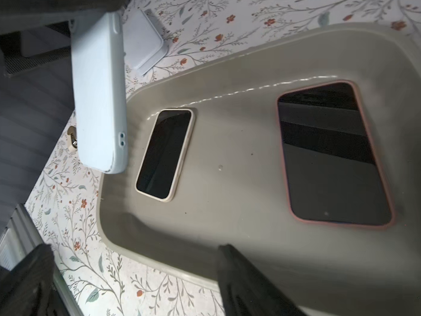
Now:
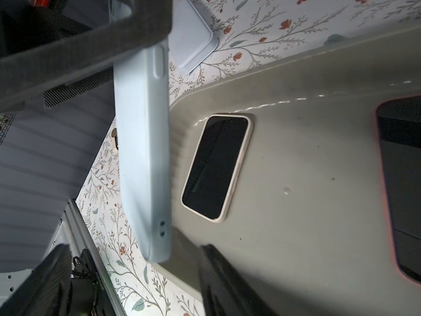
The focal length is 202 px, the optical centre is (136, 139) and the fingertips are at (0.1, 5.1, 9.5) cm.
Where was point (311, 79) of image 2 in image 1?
[236, 77]
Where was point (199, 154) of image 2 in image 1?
[151, 144]
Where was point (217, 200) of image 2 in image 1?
[166, 183]
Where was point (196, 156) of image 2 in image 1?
[149, 147]
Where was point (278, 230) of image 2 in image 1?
[215, 200]
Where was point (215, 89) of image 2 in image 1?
[165, 84]
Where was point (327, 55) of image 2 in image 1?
[246, 57]
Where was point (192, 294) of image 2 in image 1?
[147, 265]
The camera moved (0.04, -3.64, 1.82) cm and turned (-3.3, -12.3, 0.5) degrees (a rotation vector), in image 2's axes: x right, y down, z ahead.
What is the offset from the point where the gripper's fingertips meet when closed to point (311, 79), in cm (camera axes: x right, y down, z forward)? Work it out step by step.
Match in image 1: (236, 77)
Lens distortion: small, but non-square pixels can throw off triangulation
Depth by eye ≈ 22.5 cm
Right of the camera ≈ 19.6 cm
Down from the camera ≈ -6.2 cm
Offset = (right, down, depth) - fingertips = (19.6, -6.2, 22.5) - (0.1, 5.1, 9.5) = (19.5, -11.3, 13.0) cm
Would the fingertips close on that exact spot? no
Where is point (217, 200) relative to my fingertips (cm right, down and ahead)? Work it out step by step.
Match in image 1: (166, 183)
Lens distortion: small
Corrected for the turn = (166, 183) rotated by (3.3, 12.3, -0.5) degrees = (212, 173)
Disparity in y = 173 - 200 = -27 px
Pixels from centre = 173 - 139 = 34 px
Depth = (focal length × move down - pixels from centre × move ahead) / disparity = (202 × (-3.64) - 34 × 1.82) / (-27) = (-735.28 - 61.88) / (-27) = -797.16 / (-27) = 29.5 cm
Right of the camera ≈ 11.8 cm
Down from the camera ≈ 8.4 cm
Offset = (right, down, depth) - fingertips = (11.8, 8.4, 29.5) - (0.1, 5.1, 9.5) = (11.7, 3.3, 20.0) cm
Would the fingertips close on that exact spot? no
